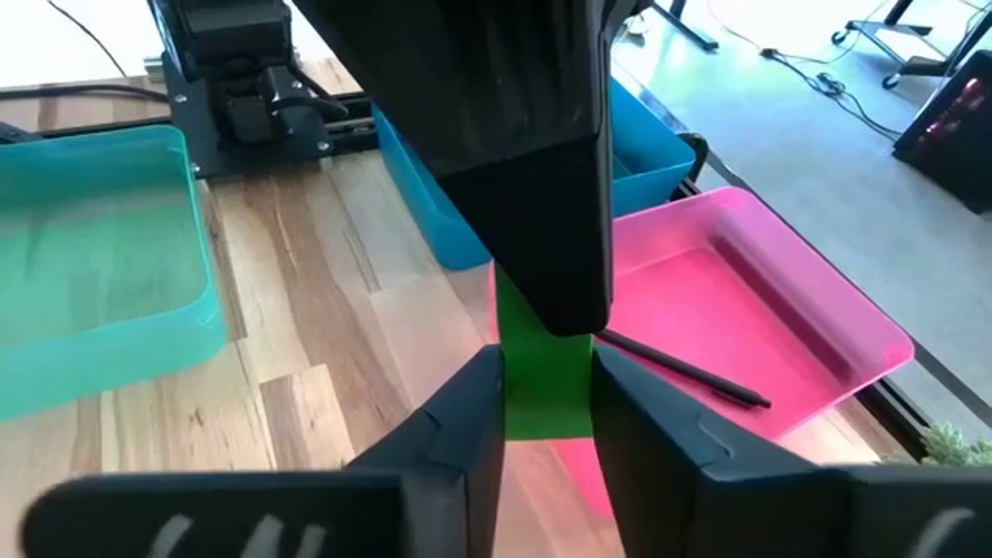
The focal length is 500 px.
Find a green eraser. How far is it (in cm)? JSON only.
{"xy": [546, 358], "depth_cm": 10.2}
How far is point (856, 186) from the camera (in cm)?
215.8
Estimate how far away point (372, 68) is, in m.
0.081
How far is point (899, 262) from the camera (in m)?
1.855
